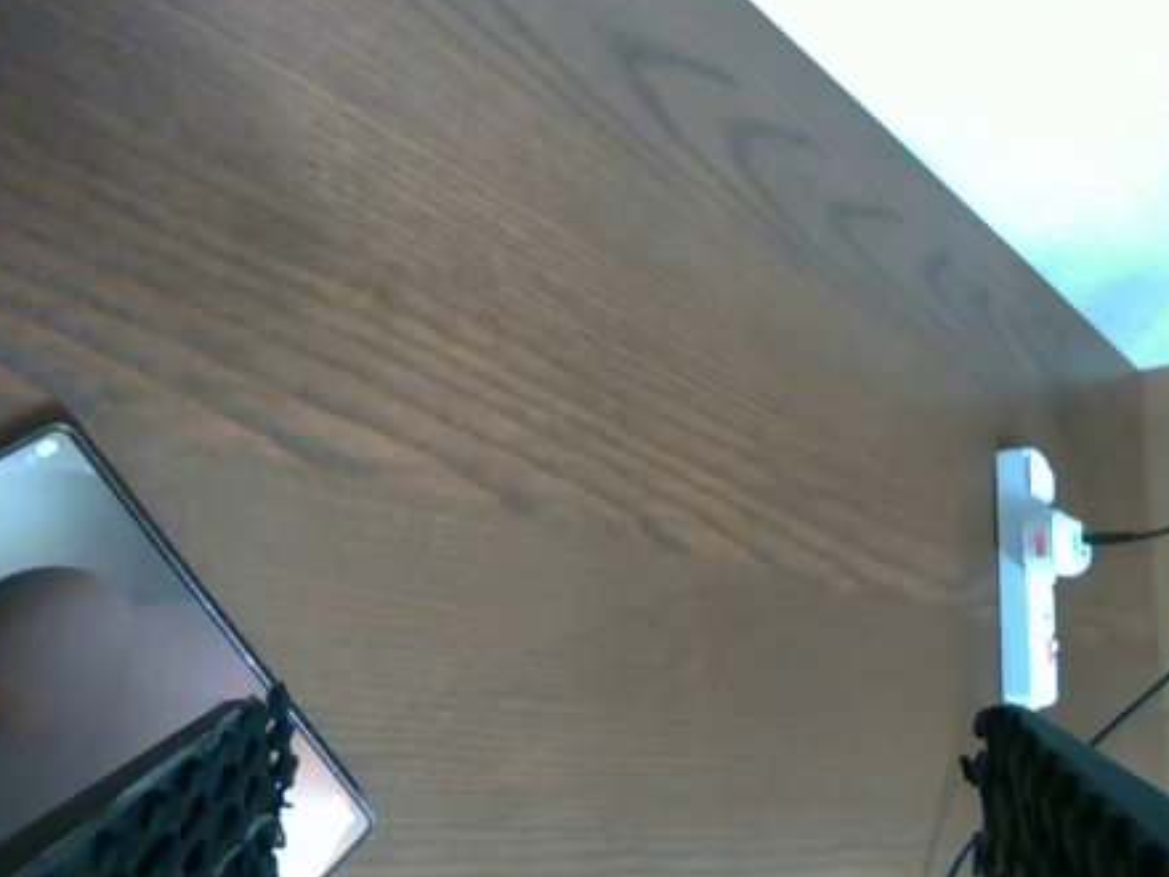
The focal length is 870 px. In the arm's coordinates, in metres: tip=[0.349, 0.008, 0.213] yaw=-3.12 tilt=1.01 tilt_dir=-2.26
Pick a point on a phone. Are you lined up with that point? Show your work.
Phone: pixel (19, 644)
Spot straight below the gripper: (96, 688)
Gap right in the picture: about -0.020 m
Gap up in the picture: about 0.011 m
Picture right, in the arm's axes = (cos(yaw), sin(yaw)) = (cos(-3.12), sin(-3.12)) = (-1.000, -0.022)
Picture up, in the arm's axes = (-sin(yaw), cos(yaw)) = (0.022, -1.000)
Move = gap right * picture right + gap up * picture up = -0.020 * (-1.000, -0.022) + 0.011 * (0.022, -1.000) = (0.020, -0.011) m
Target = tip + move = (0.349, 0.008) + (0.020, -0.011) = (0.369, -0.003) m
Length of the move = sqrt(0.020^2 + (-0.011)^2) = 0.023 m
Lined up (within 0.02 m)? 0.023 >= 0.02, so no
